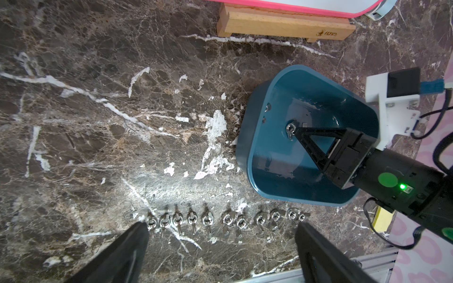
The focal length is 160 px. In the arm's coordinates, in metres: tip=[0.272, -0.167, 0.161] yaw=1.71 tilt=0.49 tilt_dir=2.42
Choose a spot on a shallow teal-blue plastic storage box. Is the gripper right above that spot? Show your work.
Shallow teal-blue plastic storage box: at (301, 95)
Going straight down, the gripper lands at: (183, 162)
Offset right in the picture ≈ 0.198 m
Offset up in the picture ≈ 0.093 m
Picture right, in the arm's axes = (cos(yaw), sin(yaw)) = (cos(1.71), sin(1.71)) = (-0.139, 0.990)
Picture up, in the arm's axes = (-sin(yaw), cos(yaw)) = (-0.990, -0.139)
Move = offset right * picture right + offset up * picture up = 0.198 * (-0.139, 0.990) + 0.093 * (-0.990, -0.139) = (-0.120, 0.183) m
New position = tip + move = (0.272, -0.167) + (-0.120, 0.183) = (0.152, 0.016) m
Length of the move = sqrt((-0.120)^2 + 0.183^2) = 0.219 m
Lined up (within 0.02 m)? 0.219 >= 0.02, so no
